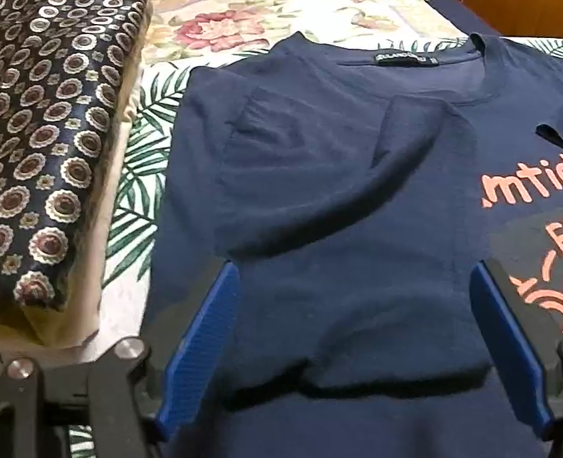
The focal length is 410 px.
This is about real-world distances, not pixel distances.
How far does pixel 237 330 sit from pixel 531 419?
0.412 feet

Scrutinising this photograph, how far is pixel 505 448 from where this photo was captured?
132 millimetres

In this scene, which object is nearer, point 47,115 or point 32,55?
point 47,115

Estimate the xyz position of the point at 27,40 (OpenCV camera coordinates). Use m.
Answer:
(-0.177, -0.112, 0.213)

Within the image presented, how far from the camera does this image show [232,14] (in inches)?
43.67

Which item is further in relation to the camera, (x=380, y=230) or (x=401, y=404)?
(x=380, y=230)

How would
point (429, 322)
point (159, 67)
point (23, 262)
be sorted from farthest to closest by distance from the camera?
point (159, 67) → point (429, 322) → point (23, 262)

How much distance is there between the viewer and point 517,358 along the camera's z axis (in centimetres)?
7.4

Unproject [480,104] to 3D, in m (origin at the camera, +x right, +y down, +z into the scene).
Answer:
(0.157, -0.096, 0.286)

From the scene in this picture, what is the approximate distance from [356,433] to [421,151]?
0.162 meters

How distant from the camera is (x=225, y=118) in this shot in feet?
0.856

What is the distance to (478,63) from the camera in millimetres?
330

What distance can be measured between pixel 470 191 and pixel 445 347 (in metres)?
0.105

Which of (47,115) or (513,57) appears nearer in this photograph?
(47,115)

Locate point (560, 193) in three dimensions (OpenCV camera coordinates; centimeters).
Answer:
(18.1, -1.7, 22.2)

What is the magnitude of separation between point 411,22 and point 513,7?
0.826 metres

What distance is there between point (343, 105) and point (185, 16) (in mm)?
1049

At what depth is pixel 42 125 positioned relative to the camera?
16.9 cm

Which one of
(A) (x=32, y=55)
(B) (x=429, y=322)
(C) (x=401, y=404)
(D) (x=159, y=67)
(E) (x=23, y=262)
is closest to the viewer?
(E) (x=23, y=262)

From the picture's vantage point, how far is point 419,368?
0.521ft

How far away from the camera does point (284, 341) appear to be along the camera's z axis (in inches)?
6.58

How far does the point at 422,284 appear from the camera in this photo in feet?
0.614
